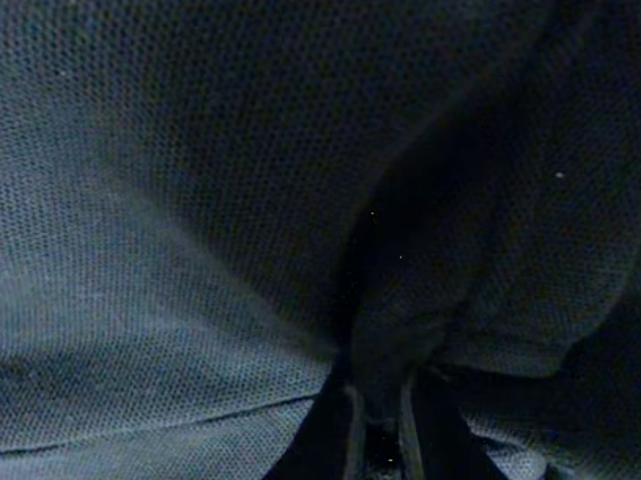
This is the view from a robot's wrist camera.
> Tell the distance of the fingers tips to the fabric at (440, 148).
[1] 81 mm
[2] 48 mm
2
